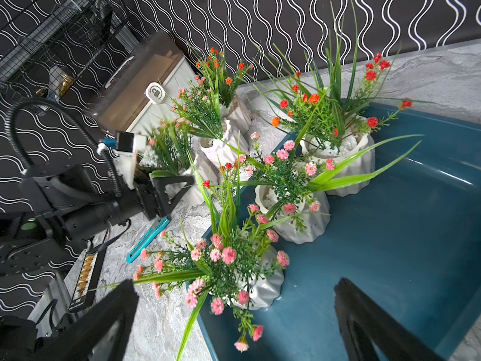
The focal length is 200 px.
> Position of the potted gypsophila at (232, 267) w.r.t. the fingertips, camera axes x right, y down, z forward, in cm.
(-0.6, 2.6, 9.0)
